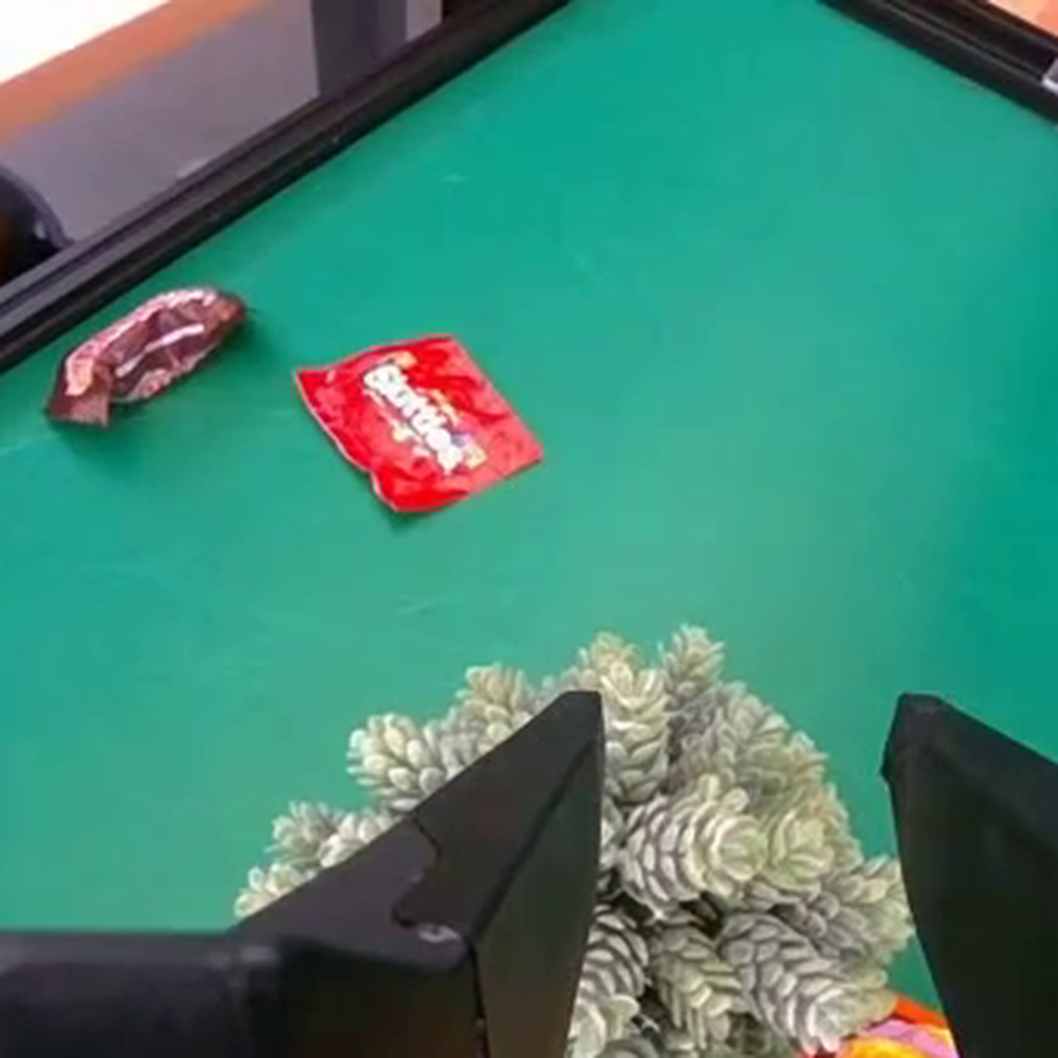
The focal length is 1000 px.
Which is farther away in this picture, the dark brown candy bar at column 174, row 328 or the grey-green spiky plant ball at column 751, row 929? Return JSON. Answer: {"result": "dark brown candy bar"}
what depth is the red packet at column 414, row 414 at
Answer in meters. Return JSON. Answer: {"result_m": 0.422}
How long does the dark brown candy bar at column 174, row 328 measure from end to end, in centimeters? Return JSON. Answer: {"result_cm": 8.3}
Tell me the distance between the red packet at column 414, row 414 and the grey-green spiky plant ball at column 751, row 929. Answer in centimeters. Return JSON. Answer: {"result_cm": 27.6}
